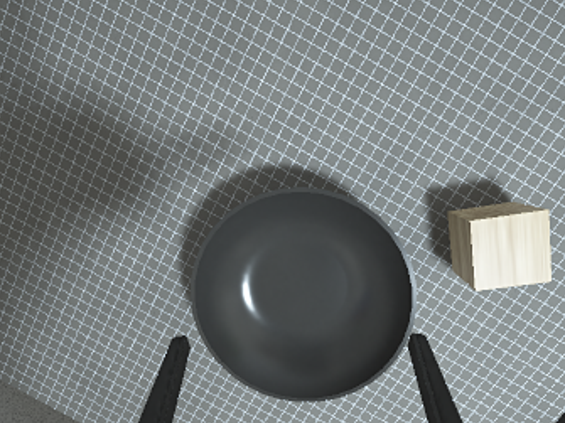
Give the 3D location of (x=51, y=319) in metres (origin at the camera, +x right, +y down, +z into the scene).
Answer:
(-0.192, 0.091, 0.315)

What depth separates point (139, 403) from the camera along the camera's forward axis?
31.6cm

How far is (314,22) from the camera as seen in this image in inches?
10.28

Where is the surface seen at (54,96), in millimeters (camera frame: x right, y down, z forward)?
(-165, -82, 290)

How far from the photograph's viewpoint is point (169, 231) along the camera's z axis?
0.959ft

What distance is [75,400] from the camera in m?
0.32

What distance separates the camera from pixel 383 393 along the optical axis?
28.8 centimetres

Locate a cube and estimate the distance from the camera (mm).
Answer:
[501, 245], 221 mm

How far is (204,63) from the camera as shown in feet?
0.90

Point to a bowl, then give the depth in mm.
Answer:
(304,294), 281 mm

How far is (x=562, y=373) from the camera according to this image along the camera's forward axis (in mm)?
268

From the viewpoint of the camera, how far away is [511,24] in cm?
24.6
